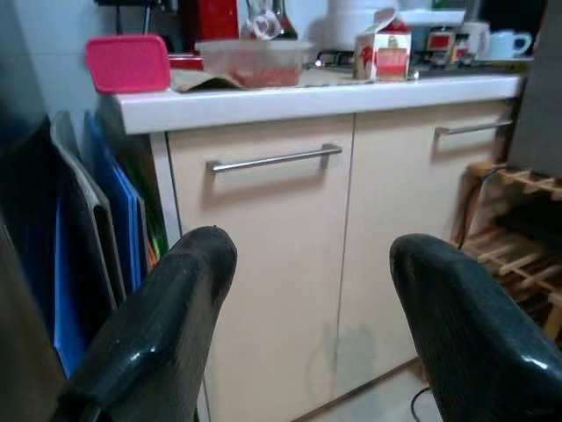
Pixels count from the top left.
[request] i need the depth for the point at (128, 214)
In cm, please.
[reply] 35.7 centimeters
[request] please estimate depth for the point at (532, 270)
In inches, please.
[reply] 27.1 inches
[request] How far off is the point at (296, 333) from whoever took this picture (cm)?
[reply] 69.1 centimeters
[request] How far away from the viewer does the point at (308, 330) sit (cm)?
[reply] 70.4 centimeters
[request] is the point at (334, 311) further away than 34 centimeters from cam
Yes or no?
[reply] yes
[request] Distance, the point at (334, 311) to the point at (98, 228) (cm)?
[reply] 49.8 centimeters
